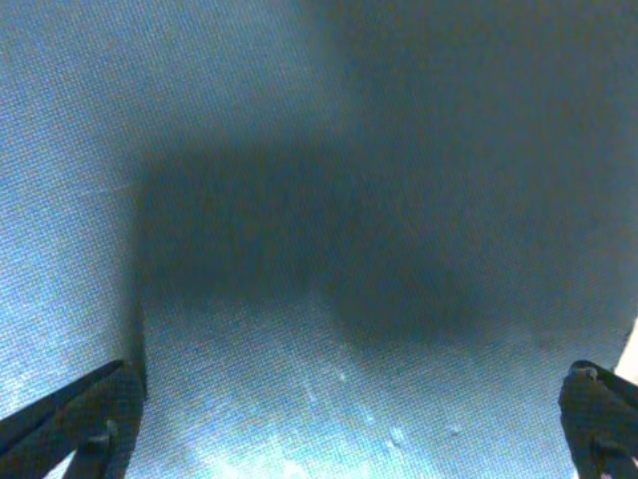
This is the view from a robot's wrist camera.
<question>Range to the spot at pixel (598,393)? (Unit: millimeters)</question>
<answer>78 millimeters</answer>
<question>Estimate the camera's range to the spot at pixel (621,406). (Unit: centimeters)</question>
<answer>7.2 centimeters</answer>
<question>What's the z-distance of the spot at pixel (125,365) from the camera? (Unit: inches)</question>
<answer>3.7 inches</answer>
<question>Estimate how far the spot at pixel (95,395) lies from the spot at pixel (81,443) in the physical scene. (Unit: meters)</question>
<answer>0.008 meters</answer>
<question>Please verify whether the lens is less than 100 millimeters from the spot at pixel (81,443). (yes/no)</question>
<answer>yes</answer>
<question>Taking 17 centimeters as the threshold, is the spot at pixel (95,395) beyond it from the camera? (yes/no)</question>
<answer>no</answer>
